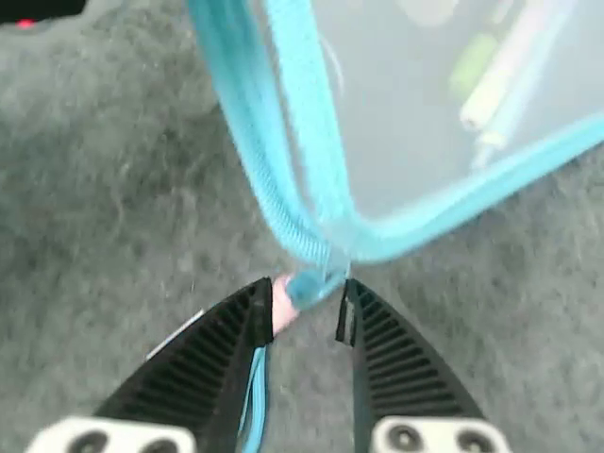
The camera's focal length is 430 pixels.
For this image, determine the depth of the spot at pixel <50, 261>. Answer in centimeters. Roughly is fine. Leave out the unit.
18
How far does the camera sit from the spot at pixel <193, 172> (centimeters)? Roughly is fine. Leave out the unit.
19
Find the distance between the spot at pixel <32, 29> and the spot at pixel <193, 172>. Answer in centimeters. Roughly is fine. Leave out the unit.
9
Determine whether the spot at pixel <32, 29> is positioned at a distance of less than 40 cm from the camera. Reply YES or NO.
YES
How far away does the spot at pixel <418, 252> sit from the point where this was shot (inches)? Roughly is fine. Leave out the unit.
8
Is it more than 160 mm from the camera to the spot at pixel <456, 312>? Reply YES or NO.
YES
